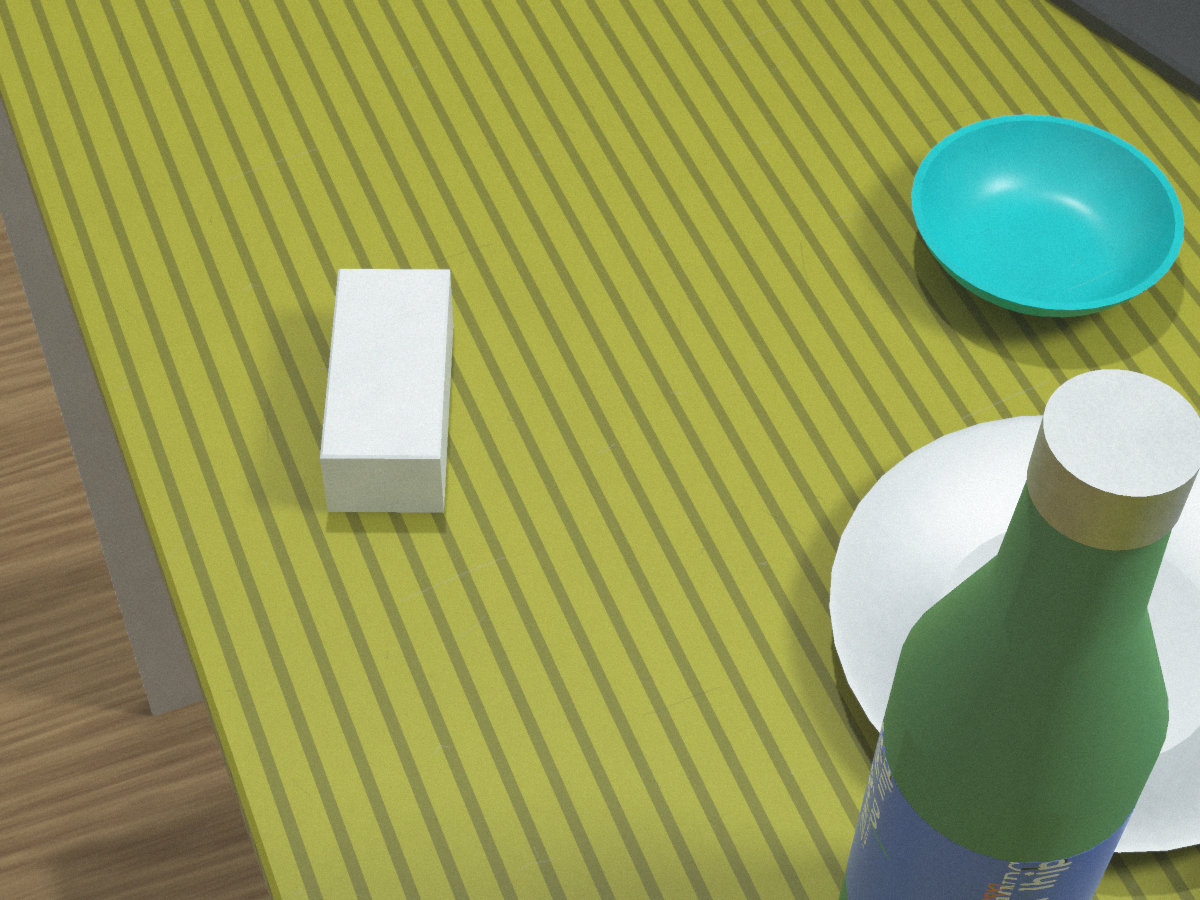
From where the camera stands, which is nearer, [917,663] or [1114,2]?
[917,663]

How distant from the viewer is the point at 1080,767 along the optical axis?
43.0 cm

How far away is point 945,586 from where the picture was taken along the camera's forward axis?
633 mm

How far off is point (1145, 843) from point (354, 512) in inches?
10.18

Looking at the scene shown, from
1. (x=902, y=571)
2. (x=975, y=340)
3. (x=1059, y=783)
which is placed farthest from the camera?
(x=975, y=340)

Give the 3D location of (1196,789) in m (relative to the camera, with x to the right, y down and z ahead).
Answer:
(0.169, 0.096, 0.583)

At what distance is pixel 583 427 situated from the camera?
674mm

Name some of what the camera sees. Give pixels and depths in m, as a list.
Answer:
- bowl [1047,215]: 0.731 m

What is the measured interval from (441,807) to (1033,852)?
19.7cm

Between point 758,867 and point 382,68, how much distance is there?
0.352 meters

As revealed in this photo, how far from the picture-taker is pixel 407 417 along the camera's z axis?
63.8 cm

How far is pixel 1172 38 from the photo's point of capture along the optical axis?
0.781m

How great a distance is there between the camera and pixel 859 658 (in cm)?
60.4

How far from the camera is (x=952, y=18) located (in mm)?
801

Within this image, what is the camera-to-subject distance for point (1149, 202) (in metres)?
0.717

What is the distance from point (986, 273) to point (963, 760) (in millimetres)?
310

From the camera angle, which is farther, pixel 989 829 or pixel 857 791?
pixel 857 791

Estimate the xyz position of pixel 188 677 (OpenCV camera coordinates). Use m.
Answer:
(-0.295, 0.163, 1.477)
